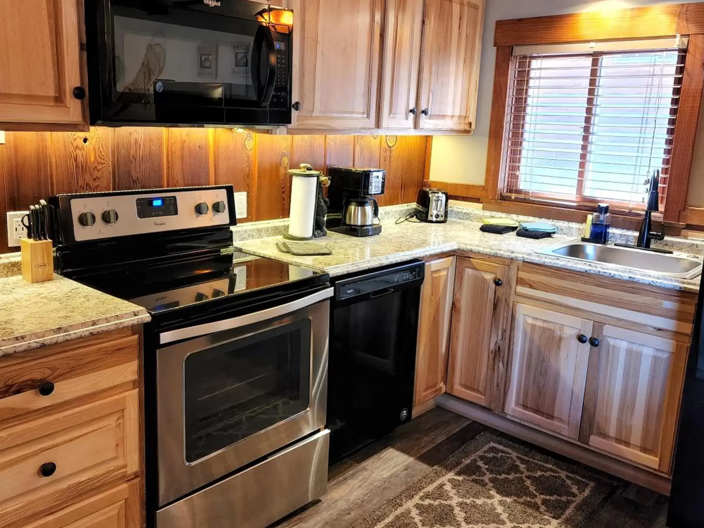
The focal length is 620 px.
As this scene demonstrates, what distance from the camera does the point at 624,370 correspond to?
266 centimetres

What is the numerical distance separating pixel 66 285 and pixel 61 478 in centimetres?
60

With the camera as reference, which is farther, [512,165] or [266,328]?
[512,165]

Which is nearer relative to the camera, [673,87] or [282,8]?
[282,8]

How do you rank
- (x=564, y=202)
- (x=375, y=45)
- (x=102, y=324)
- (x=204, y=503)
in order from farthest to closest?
(x=564, y=202), (x=375, y=45), (x=204, y=503), (x=102, y=324)

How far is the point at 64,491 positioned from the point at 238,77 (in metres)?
1.45

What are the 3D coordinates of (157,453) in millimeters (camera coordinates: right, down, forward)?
(-587, 572, 1864)

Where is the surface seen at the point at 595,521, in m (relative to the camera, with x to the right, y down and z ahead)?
(0.94, 1.00, 2.49)

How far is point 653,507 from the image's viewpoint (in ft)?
8.57

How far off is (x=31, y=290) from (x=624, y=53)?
285 cm

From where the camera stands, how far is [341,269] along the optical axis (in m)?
2.43

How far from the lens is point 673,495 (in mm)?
2409

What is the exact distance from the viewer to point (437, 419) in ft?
10.6

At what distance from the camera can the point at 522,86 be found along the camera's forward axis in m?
3.51

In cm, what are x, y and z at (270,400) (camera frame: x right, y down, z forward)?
(-29, 49, 221)

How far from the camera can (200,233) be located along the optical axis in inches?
98.3

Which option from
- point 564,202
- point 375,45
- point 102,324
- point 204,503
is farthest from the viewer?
point 564,202

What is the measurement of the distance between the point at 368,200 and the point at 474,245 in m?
0.55

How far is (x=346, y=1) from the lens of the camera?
2.70 meters

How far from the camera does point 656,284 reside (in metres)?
2.51

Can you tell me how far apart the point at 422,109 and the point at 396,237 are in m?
0.69

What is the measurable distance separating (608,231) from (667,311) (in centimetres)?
73
